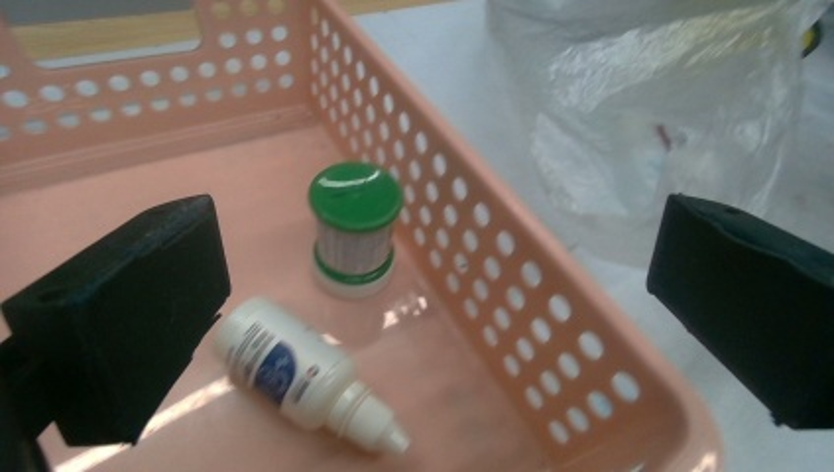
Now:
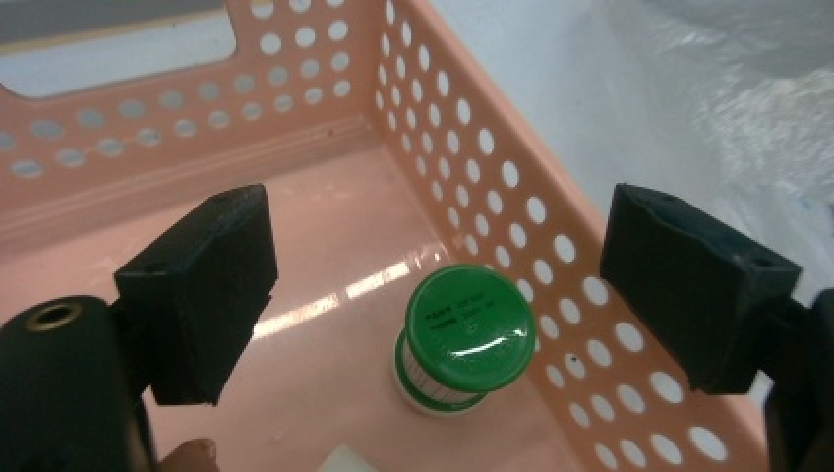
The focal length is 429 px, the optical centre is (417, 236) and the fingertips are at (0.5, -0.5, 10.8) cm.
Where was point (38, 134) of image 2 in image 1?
[46, 98]
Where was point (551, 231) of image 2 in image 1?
[428, 149]
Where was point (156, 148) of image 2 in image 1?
[137, 119]
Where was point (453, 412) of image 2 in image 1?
[360, 286]
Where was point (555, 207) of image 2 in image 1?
[433, 137]
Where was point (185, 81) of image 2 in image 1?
[162, 64]
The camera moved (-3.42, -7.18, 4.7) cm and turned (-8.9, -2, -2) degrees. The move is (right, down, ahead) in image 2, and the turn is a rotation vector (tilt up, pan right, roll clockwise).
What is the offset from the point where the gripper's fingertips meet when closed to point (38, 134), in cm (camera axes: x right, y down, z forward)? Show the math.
Match in image 1: (46, 98)
Lens distortion: small
With the camera's turn undone = (46, 98) rotated by (8.9, 2, 2) degrees = (54, 12)
Disparity in y = 12 - 134 = -122 px
Pixels from centre = 12 - 236 = -224 px
Depth = (focal length · move down - pixels from centre · move ahead) / disparity = (429 · (-7.18) - (-224) · 4.7) / (-122) = (-3080.22 - (-1052.8)) / (-122) = -2027.42 / (-122) = 16.6 cm
Right of the camera ≈ -14.9 cm
Down from the camera ≈ -4.0 cm
Offset = (right, down, depth) - fingertips = (-14.9, -4.0, 16.6) - (0.5, -0.5, 10.8) = (-15.4, -3.5, 5.8) cm
If I closed now, would that point be between the fingertips? no
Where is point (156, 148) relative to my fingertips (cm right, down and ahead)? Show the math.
Match in image 1: (137, 119)
Lens distortion: small
With the camera's turn undone = (137, 119) rotated by (8.9, 2, 2) degrees = (148, 37)
Disparity in y = 37 - 148 = -111 px
Pixels from centre = 37 - 236 = -199 px
Depth = (focal length · move down - pixels from centre · move ahead) / disparity = (429 · (-7.18) - (-199) · 4.7) / (-111) = (-3080.22 - (-935.3)) / (-111) = -2144.92 / (-111) = 19.3 cm
Right of the camera ≈ -11.9 cm
Down from the camera ≈ -4.0 cm
Offset = (right, down, depth) - fingertips = (-11.9, -4.0, 19.3) - (0.5, -0.5, 10.8) = (-12.4, -3.5, 8.5) cm
If I closed now, would that point be between the fingertips? no
